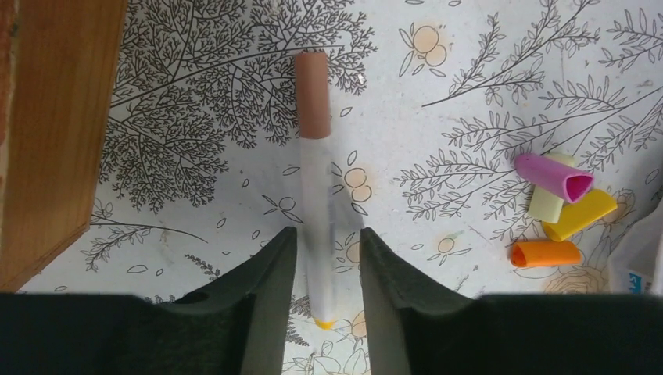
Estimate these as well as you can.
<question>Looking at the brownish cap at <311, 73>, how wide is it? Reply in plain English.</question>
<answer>Best guess: 1.2 centimeters.</answer>
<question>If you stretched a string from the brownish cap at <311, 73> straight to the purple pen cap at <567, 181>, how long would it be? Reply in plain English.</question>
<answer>About 10.7 centimeters.</answer>
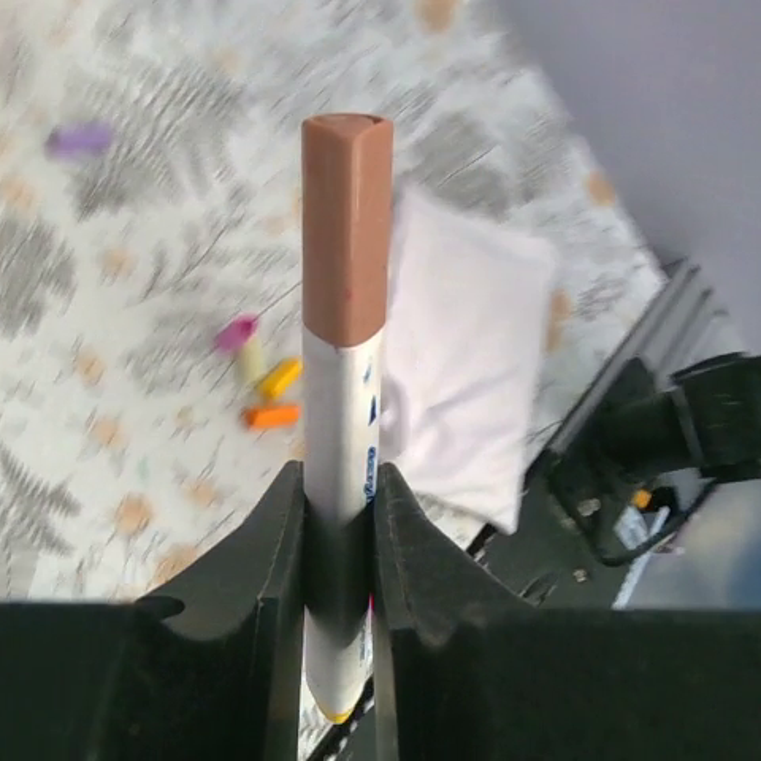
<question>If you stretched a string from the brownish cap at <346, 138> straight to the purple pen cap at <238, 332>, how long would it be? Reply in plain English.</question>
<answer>About 29.5 centimeters.</answer>
